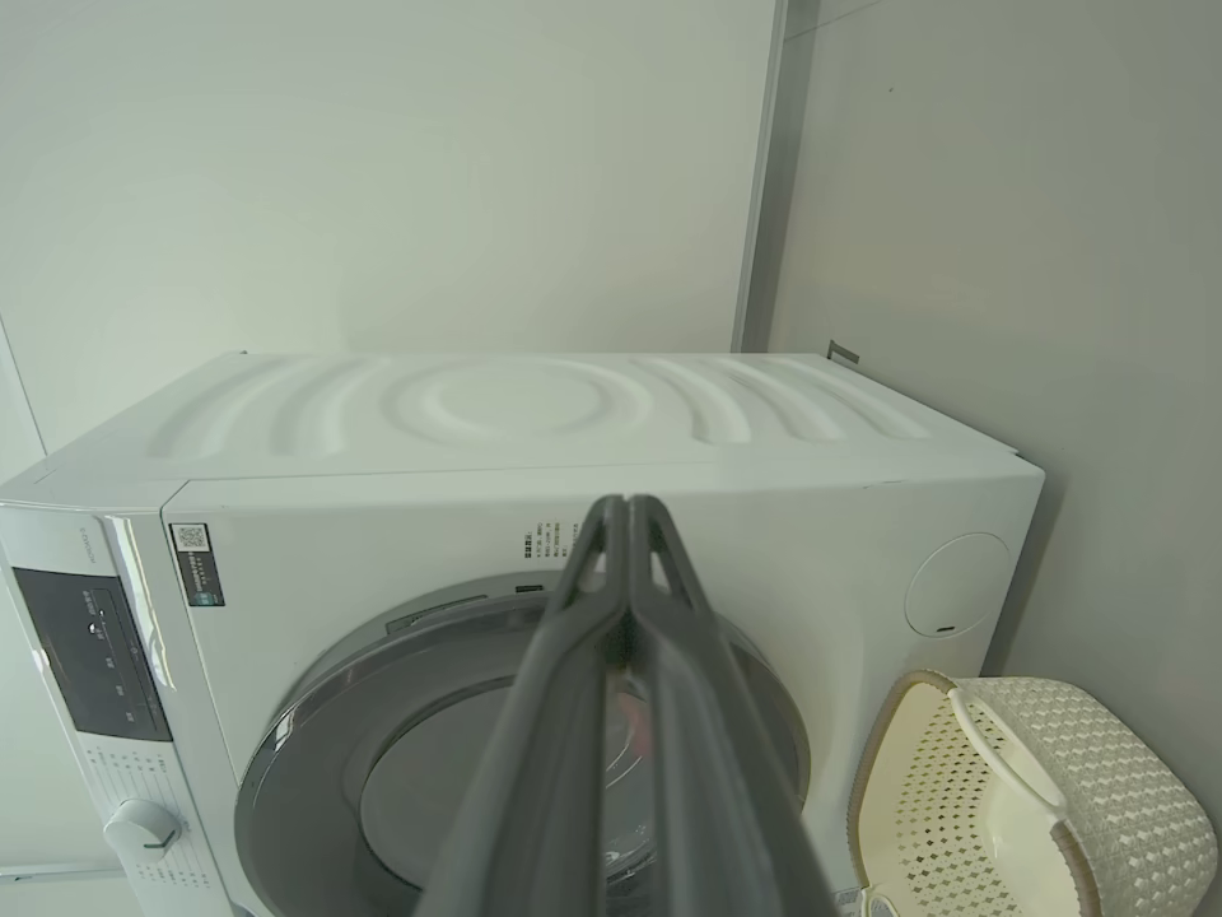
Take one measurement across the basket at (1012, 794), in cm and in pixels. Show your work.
Physical span ≈ 26.3 cm
Edges: (854, 794), (1190, 794)
Apparent span = 1190 − 854 = 336 px
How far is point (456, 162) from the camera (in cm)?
82.9
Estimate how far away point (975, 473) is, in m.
0.444
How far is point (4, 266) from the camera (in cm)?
79.8
